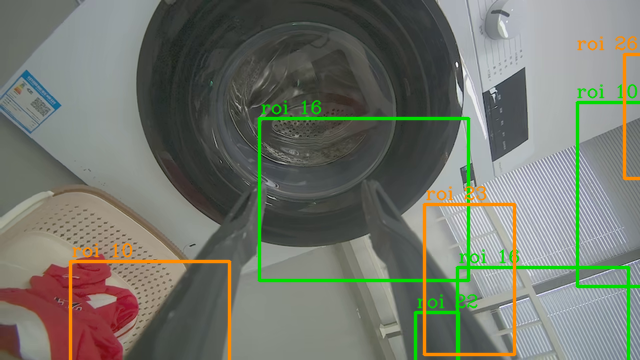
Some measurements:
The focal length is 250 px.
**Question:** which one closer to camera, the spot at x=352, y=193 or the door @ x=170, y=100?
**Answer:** I'd say the door @ x=170, y=100.

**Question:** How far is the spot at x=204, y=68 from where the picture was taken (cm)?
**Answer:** About 36.3 centimeters.

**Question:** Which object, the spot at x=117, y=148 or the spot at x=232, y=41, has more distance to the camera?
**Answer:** The spot at x=117, y=148 sits farther back.

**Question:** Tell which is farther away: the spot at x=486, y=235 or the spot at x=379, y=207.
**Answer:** I'd go with the spot at x=486, y=235.

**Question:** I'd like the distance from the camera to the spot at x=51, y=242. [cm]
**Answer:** It's 41.7 centimeters away.

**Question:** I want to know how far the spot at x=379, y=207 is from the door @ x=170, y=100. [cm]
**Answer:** About 39.4 centimeters.

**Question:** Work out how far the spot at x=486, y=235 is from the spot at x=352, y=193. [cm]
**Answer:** The distance is about 172.6 centimeters.

